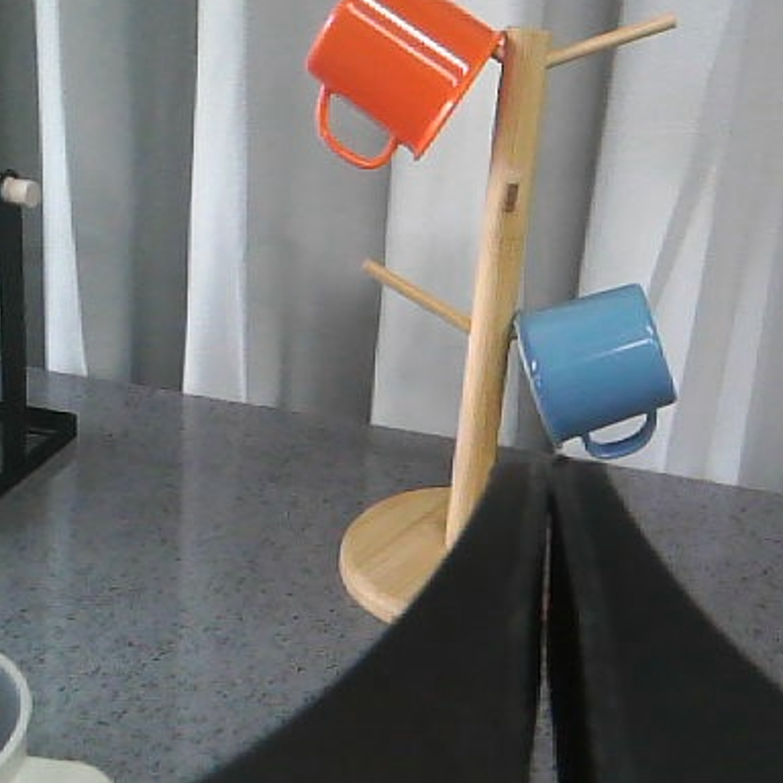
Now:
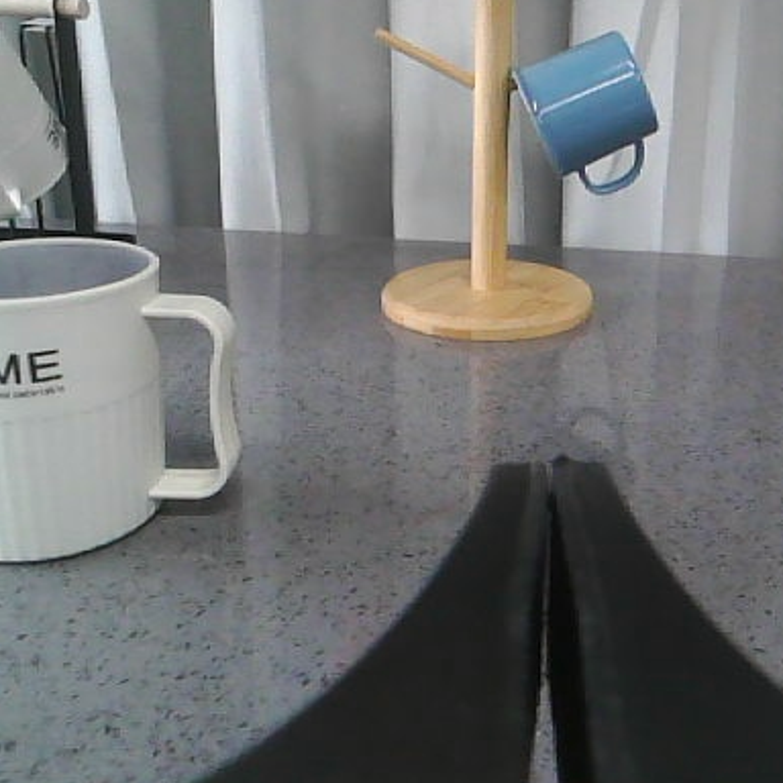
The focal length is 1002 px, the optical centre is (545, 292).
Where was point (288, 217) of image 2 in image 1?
[255, 383]
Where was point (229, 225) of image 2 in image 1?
[190, 388]
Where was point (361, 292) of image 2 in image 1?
[320, 529]
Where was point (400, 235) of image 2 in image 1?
[377, 420]
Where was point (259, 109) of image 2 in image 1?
[235, 271]
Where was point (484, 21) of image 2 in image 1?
[488, 268]
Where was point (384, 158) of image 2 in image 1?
[369, 329]
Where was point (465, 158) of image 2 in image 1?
[458, 348]
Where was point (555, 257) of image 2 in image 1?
hidden
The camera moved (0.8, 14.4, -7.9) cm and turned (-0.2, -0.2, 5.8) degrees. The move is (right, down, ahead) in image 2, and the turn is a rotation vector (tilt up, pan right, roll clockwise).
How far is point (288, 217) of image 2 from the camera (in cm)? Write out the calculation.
In image 1: (255, 383)
Lens distortion: small
Without the rotation = (255, 383) rotated by (0.2, 0.2, -5.8) degrees = (269, 408)
Shift in y = 408 - 217 = 191 px
Pixels from centre = 408 - 292 = 116 px
Depth = (focal length * move down - pixels from centre * move ahead) / shift = (1002 * 14.4 - 116 * (-7.9)) / 191 = (14428.8 - (-916.4)) / 191 = 15345.2 / 191 = 80.3 cm
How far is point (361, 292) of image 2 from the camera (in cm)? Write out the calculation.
In image 1: (320, 529)
Lens distortion: small
Without the rotation = (320, 529) rotated by (0.2, 0.2, -5.8) degrees = (349, 546)
Shift in y = 546 - 292 = 254 px
Pixels from centre = 546 - 292 = 254 px
Depth = (focal length * move down - pixels from centre * move ahead) / shift = (1002 * 14.4 - 254 * (-7.9)) / 254 = (14428.8 - (-2006.6)) / 254 = 16435.4 / 254 = 64.7 cm
